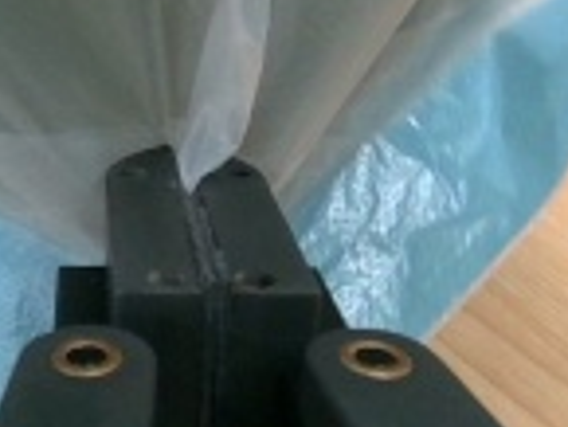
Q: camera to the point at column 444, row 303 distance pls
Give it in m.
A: 0.195 metres.
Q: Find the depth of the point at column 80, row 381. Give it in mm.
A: 66 millimetres.
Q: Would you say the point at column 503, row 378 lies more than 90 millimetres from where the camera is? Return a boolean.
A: True
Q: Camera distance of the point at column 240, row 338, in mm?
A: 82 millimetres.
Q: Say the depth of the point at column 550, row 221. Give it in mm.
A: 230 millimetres.
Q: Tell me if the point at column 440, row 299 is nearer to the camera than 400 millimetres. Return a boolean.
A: True
